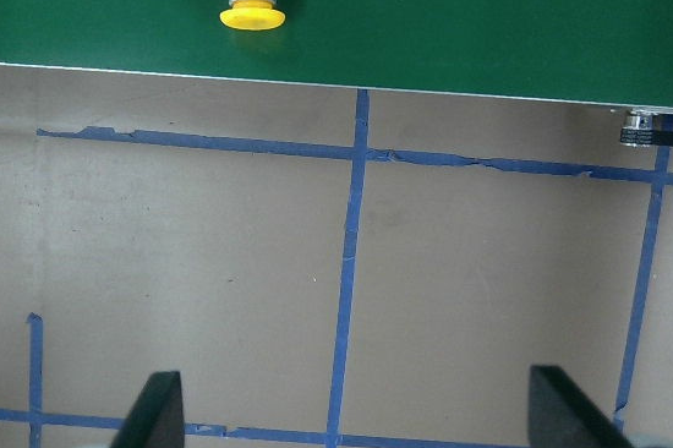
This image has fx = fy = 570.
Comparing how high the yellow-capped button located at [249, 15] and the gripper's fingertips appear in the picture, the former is higher.
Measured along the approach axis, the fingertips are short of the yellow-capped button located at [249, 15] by 19.1 centimeters.
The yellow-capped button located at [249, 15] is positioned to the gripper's left.
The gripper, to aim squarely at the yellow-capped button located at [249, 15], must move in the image up.
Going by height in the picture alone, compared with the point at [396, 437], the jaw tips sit higher.
